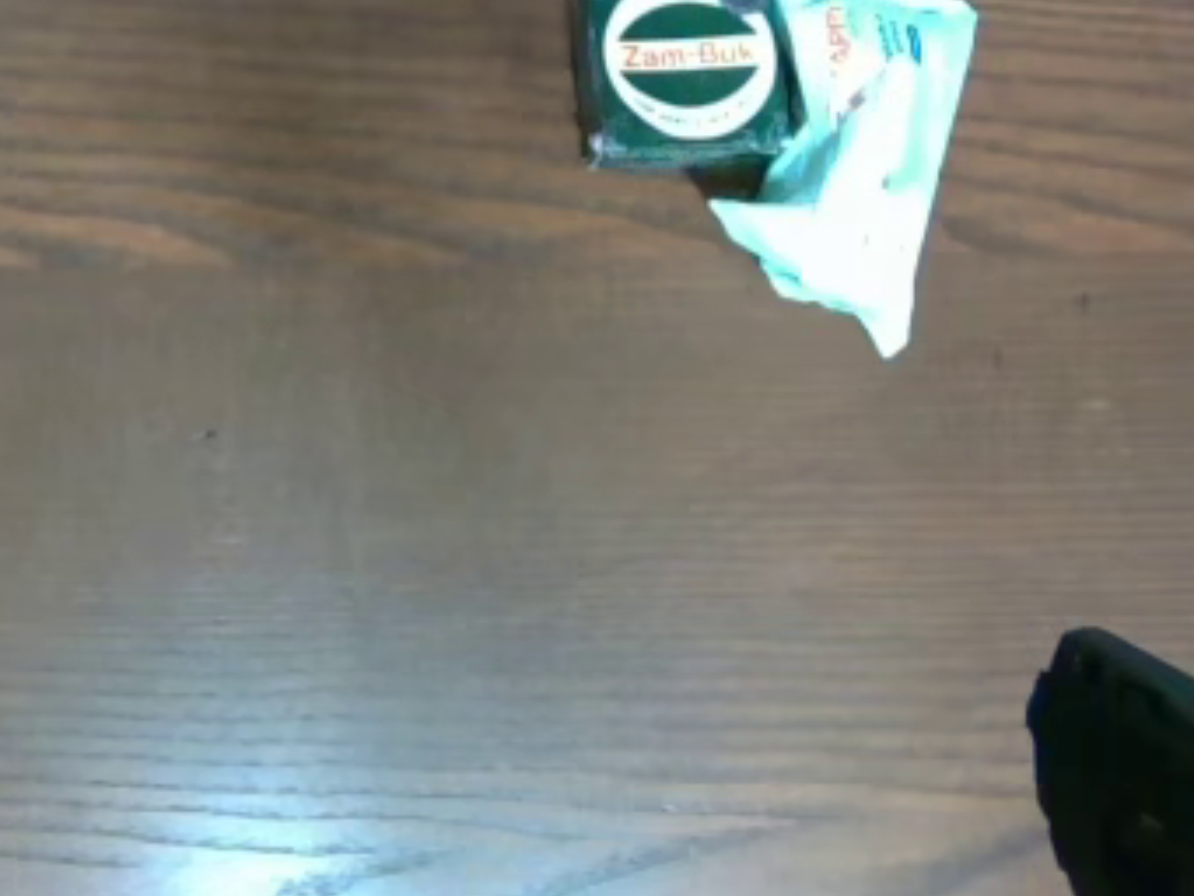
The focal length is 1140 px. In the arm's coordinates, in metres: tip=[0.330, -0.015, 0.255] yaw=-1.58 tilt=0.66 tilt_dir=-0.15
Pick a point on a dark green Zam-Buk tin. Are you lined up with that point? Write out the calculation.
Dark green Zam-Buk tin: at (681, 64)
Going straight down, the gripper lands at: (376, 567)
Offset right in the picture ≈ 0.091 m
Offset up in the picture ≈ 0.158 m
Picture right, in the arm's axes = (cos(yaw), sin(yaw)) = (cos(-1.58), sin(-1.58)) = (-0.009, -1.000)
Picture up, in the arm's axes = (-sin(yaw), cos(yaw)) = (1.000, -0.009)
Move = offset right × picture right + offset up × picture up = 0.091 × (-0.009, -1.000) + 0.158 × (1.000, -0.009) = (0.157, -0.092) m
Target = tip + move = (0.330, -0.015) + (0.157, -0.092) = (0.487, -0.107) m
Distance to move = √(0.157² + (-0.092)²) = 0.182 m
Lined up (within 0.02 m)? 0.182 ≥ 0.02, so no
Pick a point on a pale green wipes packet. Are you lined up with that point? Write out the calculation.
Pale green wipes packet: at (835, 225)
Going straight down, the gripper lands at: (376, 567)
Offset right in the picture ≈ 0.135 m
Offset up in the picture ≈ 0.104 m
Picture right, in the arm's axes = (cos(yaw), sin(yaw)) = (cos(-1.58), sin(-1.58)) = (-0.009, -1.000)
Picture up, in the arm's axes = (-sin(yaw), cos(yaw)) = (1.000, -0.009)
Move = offset right × picture right + offset up × picture up = 0.135 × (-0.009, -1.000) + 0.104 × (1.000, -0.009) = (0.103, -0.136) m
Target = tip + move = (0.330, -0.015) + (0.103, -0.136) = (0.433, -0.151) m
Distance to move = √(0.103² + (-0.136)²) = 0.171 m
Lined up (within 0.02 m)? 0.171 ≥ 0.02, so no
